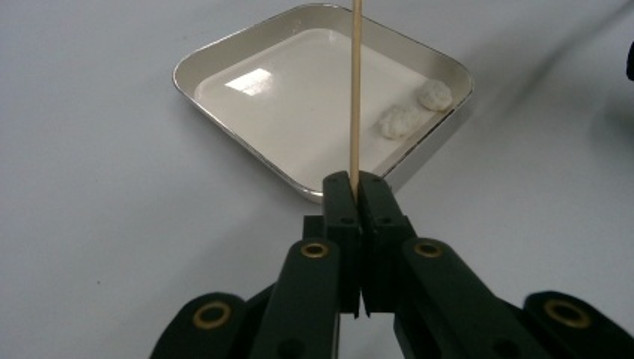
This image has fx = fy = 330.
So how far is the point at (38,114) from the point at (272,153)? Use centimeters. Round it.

15

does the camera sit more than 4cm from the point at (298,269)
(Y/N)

Y

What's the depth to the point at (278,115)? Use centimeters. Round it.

20

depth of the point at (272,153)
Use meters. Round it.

0.18

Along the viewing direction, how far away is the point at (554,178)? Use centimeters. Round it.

18

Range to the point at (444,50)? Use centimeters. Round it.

26

